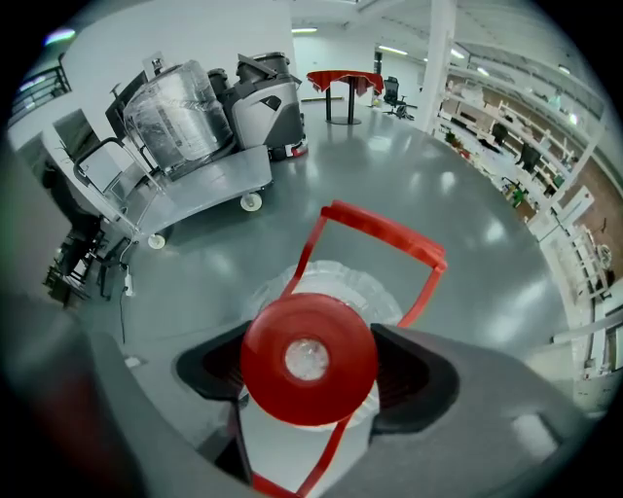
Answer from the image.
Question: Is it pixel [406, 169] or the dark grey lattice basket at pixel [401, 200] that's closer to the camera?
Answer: There isn't a dark grey lattice basket in this view.

